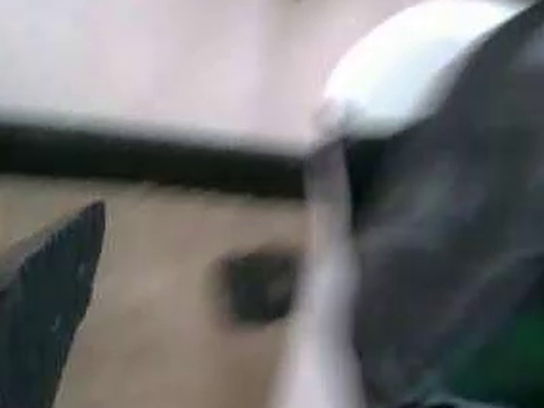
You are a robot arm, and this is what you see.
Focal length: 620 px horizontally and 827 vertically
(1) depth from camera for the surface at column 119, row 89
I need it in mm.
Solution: around 486 mm
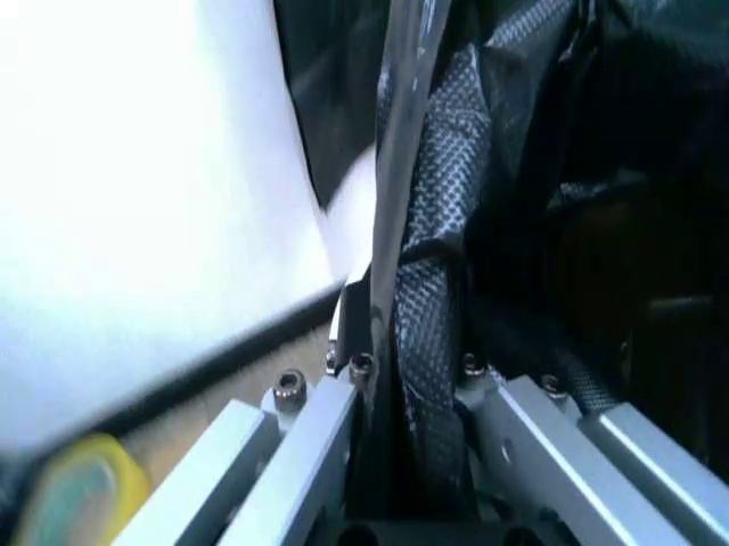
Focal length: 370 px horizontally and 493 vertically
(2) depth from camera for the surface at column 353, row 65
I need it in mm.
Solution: around 357 mm
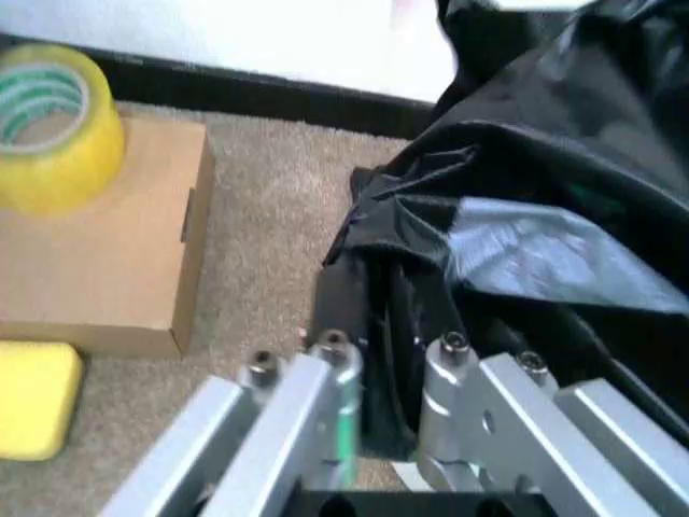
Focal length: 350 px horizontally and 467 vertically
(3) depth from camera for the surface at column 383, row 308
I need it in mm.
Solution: around 118 mm
